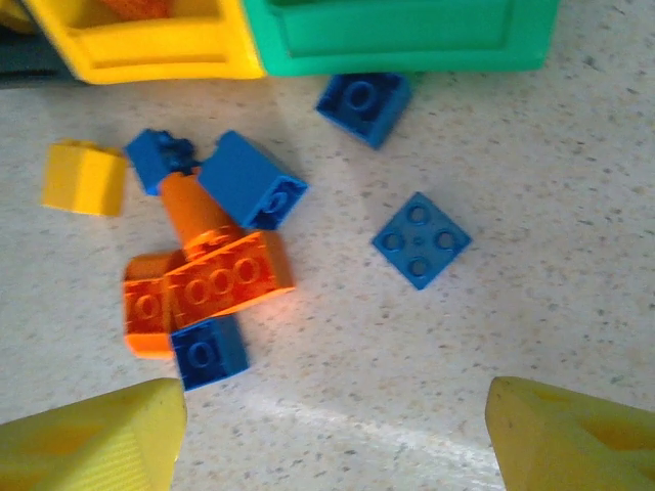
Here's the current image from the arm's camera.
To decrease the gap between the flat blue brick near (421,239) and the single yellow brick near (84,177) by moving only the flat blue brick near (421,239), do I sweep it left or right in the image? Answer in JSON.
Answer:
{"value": "left"}
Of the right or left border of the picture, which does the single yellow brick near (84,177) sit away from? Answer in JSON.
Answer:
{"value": "right"}
